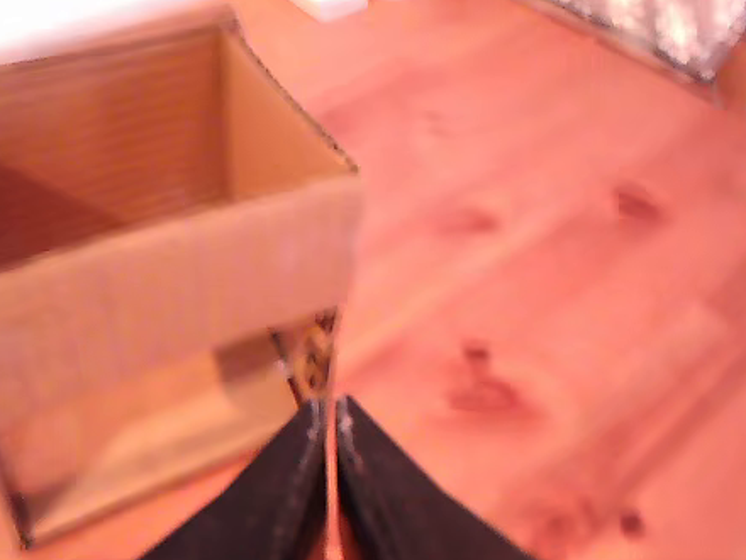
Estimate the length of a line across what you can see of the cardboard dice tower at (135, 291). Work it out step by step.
Actual size ≈ 19.9 cm
Edge pixels: (75, 46), (180, 476)
Apparent size = sqrt((180 - 75)^2 + (476 - 46)^2) = 443 px
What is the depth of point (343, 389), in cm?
40.5
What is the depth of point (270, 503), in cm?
9.1
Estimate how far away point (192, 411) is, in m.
0.378
